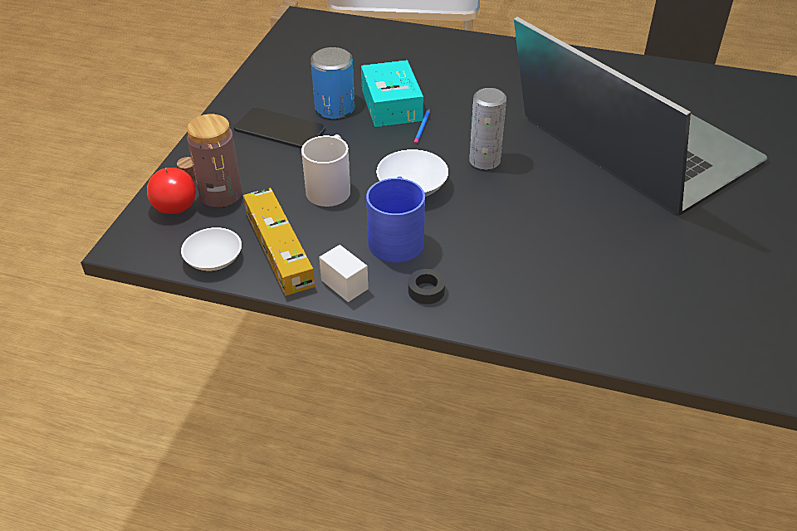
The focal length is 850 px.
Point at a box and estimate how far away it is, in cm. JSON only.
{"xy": [279, 241], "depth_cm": 125.8}
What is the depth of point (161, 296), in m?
2.24
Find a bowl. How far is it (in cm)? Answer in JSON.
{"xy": [415, 168], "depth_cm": 143.3}
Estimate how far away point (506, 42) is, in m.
1.75
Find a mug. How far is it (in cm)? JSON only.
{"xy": [395, 228], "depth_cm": 123.4}
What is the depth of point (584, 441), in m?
1.91
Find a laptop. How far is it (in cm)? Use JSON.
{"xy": [626, 124], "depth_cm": 131.1}
